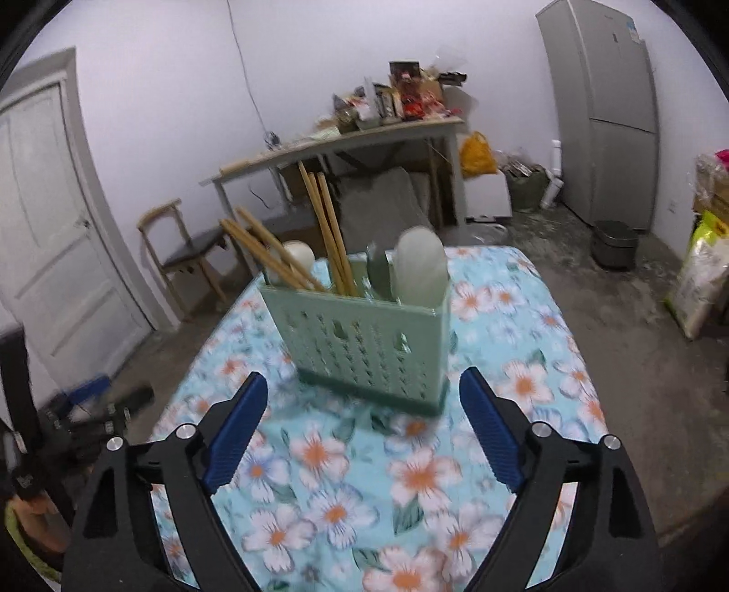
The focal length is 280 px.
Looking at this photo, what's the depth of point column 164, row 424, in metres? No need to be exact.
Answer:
0.3 m
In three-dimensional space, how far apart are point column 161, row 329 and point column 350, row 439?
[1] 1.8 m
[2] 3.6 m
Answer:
[1]
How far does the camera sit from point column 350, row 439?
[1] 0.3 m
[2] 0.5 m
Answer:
[1]
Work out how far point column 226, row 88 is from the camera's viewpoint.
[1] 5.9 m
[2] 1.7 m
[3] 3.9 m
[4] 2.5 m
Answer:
[2]
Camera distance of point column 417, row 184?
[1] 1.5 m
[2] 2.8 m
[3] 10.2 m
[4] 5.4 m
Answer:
[1]
